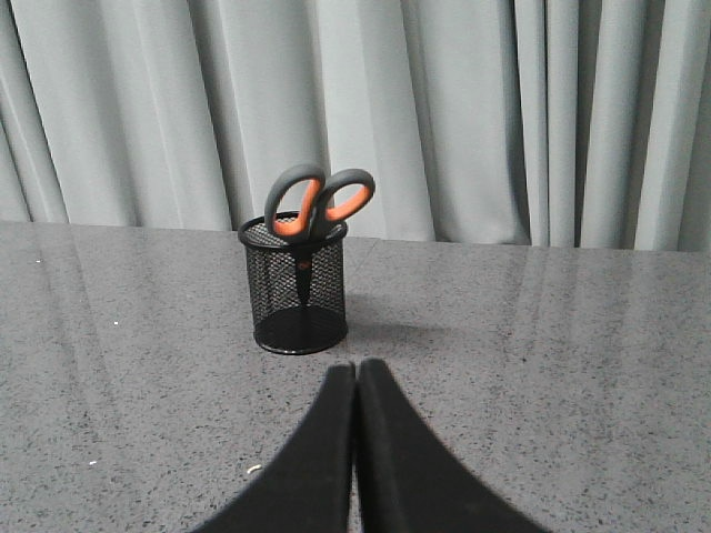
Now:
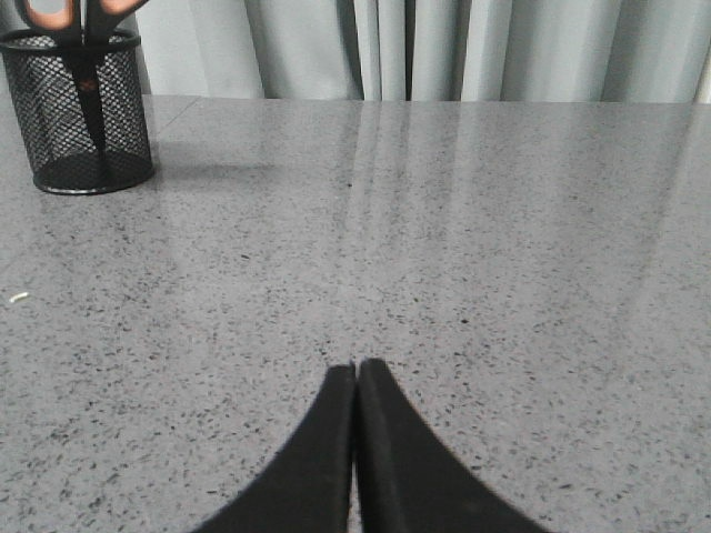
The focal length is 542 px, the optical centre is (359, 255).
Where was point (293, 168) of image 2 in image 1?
[468, 332]
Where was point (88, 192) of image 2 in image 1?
[297, 352]
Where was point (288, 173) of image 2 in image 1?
[463, 339]
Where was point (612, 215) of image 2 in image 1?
out of view
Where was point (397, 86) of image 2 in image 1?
[565, 229]
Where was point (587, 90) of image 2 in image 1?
out of view
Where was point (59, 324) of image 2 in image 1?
hidden
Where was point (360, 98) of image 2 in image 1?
[527, 242]
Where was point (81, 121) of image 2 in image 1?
[298, 296]
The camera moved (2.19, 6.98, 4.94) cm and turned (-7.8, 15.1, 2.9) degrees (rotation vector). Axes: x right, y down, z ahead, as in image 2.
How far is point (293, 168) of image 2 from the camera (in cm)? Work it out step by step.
Match in image 1: (468, 332)
Lens distortion: small
Corrected for the turn = (468, 332) rotated by (7.8, -15.1, -2.9) degrees = (325, 255)
Disparity in y = 255 - 168 = 87 px
Pixels from centre = 255 - 255 = 0 px
Depth = (focal length × move down - pixels from centre × move ahead) / disparity = (542 × 6.98 - 0 × 4.94) / 87 = (3783.16 - 0) / 87 = 3783.16 / 87 = 43.5 cm
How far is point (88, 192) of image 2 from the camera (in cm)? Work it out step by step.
Match in image 1: (297, 352)
Lens distortion: small
Corrected for the turn = (297, 352) rotated by (7.8, -15.1, -2.9) degrees = (150, 288)
Disparity in y = 288 - 192 = 96 px
Pixels from centre = 288 - 255 = 33 px
Depth = (focal length × move down - pixels from centre × move ahead) / disparity = (542 × 6.98 - 33 × 4.94) / 96 = (3783.16 - 163.02) / 96 = 3620.14 / 96 = 37.7 cm
